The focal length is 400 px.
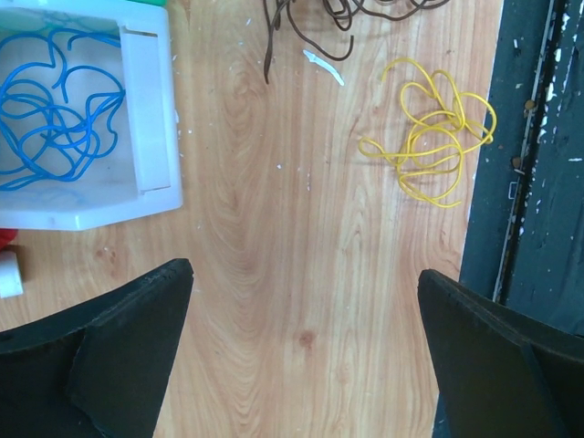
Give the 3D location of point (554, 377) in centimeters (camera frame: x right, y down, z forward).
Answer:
(4.5, 2.7, 6.5)

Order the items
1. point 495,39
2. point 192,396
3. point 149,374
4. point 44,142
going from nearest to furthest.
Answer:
1. point 149,374
2. point 495,39
3. point 44,142
4. point 192,396

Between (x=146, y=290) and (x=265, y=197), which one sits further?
(x=265, y=197)

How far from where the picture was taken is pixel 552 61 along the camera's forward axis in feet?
0.831

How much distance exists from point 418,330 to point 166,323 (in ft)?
0.791

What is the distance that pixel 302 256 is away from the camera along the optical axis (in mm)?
301

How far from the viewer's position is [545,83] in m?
0.259

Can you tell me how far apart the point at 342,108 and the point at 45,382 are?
237 mm

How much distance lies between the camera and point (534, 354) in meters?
0.072

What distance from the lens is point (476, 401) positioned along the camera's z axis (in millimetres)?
94

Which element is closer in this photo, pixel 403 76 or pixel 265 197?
pixel 403 76

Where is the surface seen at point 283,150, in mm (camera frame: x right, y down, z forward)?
(-6, -48, 278)

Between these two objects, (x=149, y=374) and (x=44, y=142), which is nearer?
(x=149, y=374)

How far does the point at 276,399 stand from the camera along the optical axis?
0.342 meters

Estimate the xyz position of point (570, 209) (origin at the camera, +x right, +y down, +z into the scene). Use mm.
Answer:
(202, -7, 276)

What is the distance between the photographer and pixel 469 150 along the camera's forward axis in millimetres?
267

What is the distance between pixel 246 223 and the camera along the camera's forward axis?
29.6cm

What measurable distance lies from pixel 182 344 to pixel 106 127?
0.181 meters

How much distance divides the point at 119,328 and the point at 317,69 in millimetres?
216

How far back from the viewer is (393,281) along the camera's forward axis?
0.991ft

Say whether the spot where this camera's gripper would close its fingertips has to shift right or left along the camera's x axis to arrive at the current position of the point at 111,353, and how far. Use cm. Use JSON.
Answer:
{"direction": "left", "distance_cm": 4.6}

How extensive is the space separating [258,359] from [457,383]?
9.75 inches

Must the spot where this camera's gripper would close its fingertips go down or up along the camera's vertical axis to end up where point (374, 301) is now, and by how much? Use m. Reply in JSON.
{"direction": "down", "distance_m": 0.045}

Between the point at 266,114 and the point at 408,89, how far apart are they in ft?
0.316

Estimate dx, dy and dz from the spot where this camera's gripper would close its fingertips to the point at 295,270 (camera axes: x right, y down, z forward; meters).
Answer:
(-0.002, 0.020, 0.156)

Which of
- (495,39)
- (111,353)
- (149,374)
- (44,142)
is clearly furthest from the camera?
(44,142)

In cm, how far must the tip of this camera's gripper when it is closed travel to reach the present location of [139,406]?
6.9
